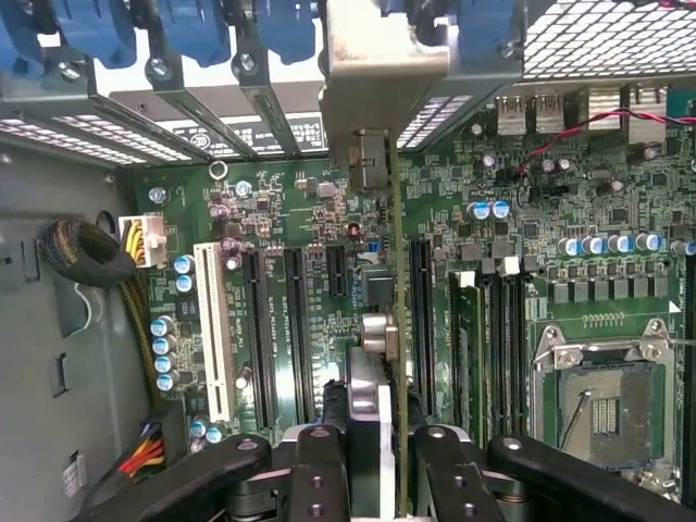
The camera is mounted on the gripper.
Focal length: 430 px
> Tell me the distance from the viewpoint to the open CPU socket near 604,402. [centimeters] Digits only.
22.4
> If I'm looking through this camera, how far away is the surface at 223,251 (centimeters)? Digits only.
20.8
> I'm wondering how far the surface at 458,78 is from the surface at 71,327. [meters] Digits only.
0.161
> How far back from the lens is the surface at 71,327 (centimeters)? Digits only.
16.2
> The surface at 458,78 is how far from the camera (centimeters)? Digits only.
10.2
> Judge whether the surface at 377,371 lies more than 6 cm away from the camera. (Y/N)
Y
